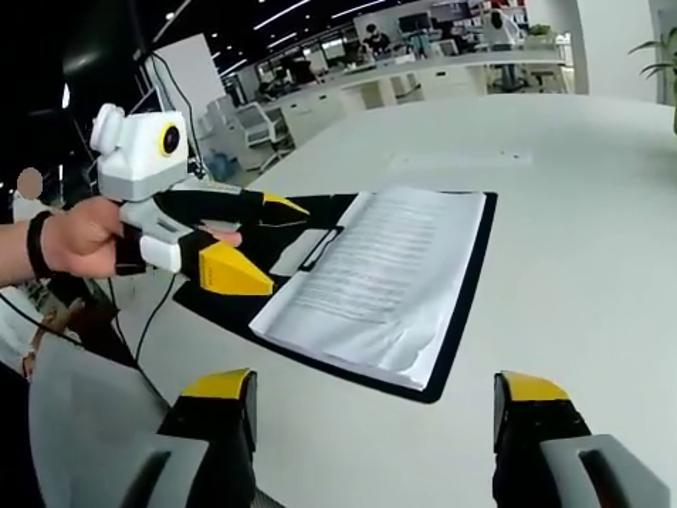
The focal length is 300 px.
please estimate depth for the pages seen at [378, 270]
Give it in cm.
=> 34.0 cm.
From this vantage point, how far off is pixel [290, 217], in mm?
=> It's roughly 266 mm from the lens.
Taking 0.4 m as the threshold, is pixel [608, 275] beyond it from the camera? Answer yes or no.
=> No
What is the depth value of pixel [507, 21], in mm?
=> 2828 mm or so.
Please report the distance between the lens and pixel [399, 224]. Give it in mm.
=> I'd say 393 mm.
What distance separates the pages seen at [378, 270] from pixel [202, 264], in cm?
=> Looks like 21.3 cm.
